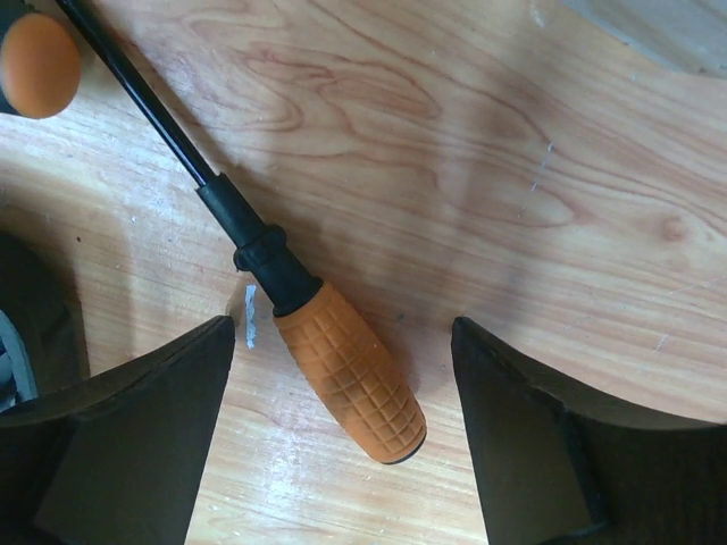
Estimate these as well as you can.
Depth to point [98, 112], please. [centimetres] 12.0 centimetres
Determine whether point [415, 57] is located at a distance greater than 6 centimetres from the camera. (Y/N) Y
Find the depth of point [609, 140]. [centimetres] 12.1 centimetres
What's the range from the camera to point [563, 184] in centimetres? 12.7 centimetres
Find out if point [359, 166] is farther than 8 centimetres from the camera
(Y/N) Y
